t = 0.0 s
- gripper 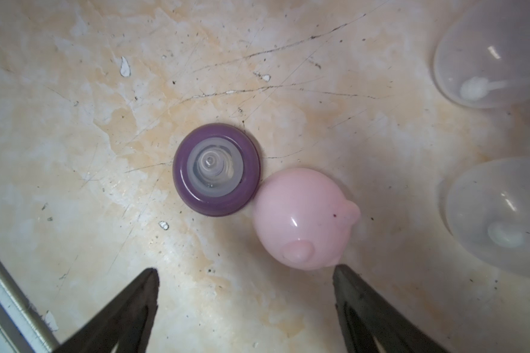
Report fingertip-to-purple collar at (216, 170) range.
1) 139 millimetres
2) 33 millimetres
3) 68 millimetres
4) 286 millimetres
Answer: 3
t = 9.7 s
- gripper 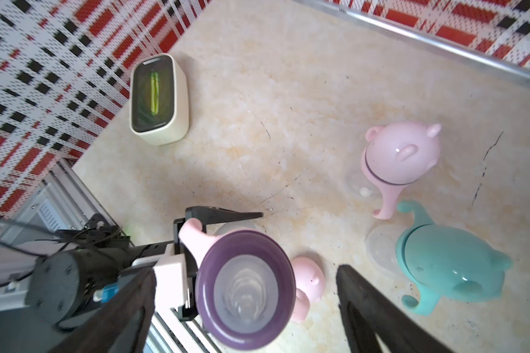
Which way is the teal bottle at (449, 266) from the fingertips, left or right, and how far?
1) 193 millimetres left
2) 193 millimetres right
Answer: 2
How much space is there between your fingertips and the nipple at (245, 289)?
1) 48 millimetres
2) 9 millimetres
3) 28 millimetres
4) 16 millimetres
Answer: 3
